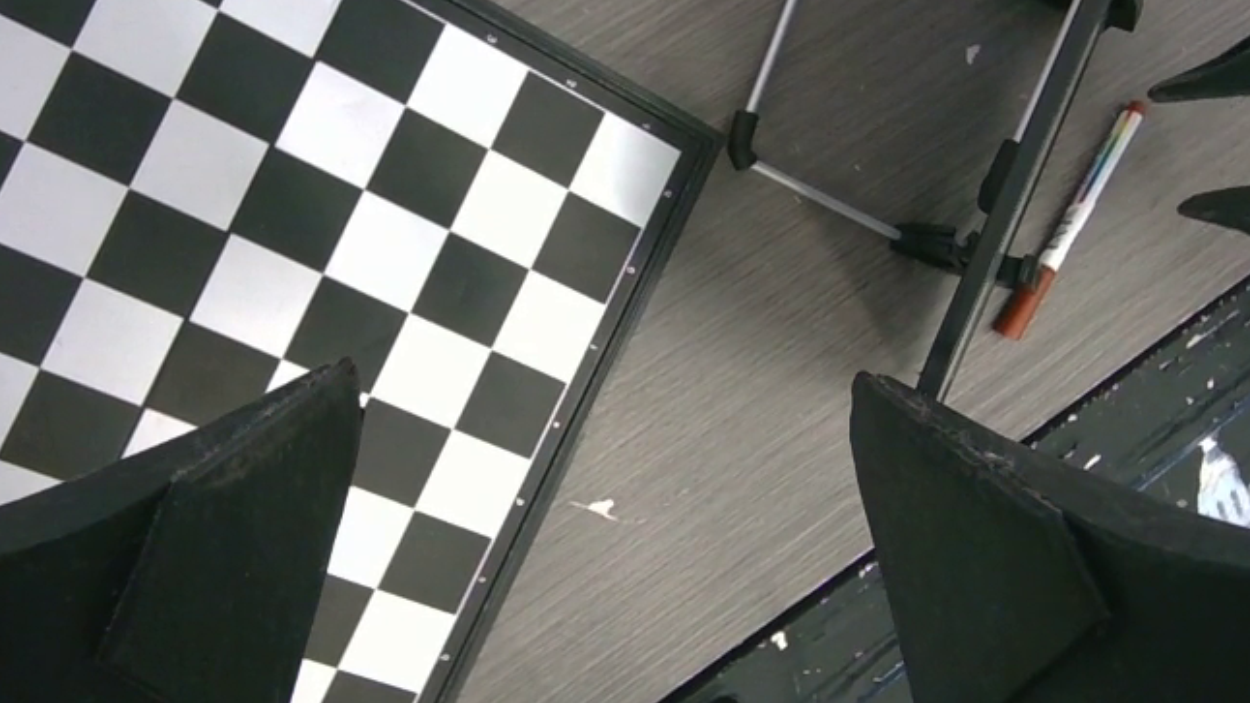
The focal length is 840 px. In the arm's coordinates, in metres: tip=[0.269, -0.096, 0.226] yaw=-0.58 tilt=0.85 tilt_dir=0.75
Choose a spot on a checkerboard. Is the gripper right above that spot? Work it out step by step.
Checkerboard: at (192, 165)
Where the gripper would land: (485, 301)
Error right in the picture ≈ -0.106 m
Error up in the picture ≈ 0.052 m
Picture right, in the arm's axes = (cos(yaw), sin(yaw)) = (cos(-0.58), sin(-0.58)) = (0.836, -0.548)
Picture up, in the arm's axes = (-sin(yaw), cos(yaw)) = (0.548, 0.836)
Move = error right · picture right + error up · picture up = -0.106 · (0.836, -0.548) + 0.052 · (0.548, 0.836) = (-0.060, 0.102) m
Goal = tip + move = (0.269, -0.096) + (-0.060, 0.102) = (0.209, 0.006) m
Length of the move = √((-0.060)² + 0.102²) = 0.118 m
Lined up (within 0.02 m)? 0.118 ≥ 0.02, so no
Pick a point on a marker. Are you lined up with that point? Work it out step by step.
Marker: at (1012, 320)
Where the gripper would land: (485, 301)
Error right in the picture ≈ 0.264 m
Error up in the picture ≈ -0.017 m
Picture right, in the arm's axes = (cos(yaw), sin(yaw)) = (cos(-0.58), sin(-0.58)) = (0.836, -0.548)
Picture up, in the arm's axes = (-sin(yaw), cos(yaw)) = (0.548, 0.836)
Move = error right · picture right + error up · picture up = 0.264 · (0.836, -0.548) + (-0.017) · (0.548, 0.836) = (0.211, -0.159) m
Goal = tip + move = (0.269, -0.096) + (0.211, -0.159) = (0.480, -0.255) m
Length of the move = √(0.211² + (-0.159)²) = 0.264 m
Lined up (within 0.02 m)? 0.264 ≥ 0.02, so no
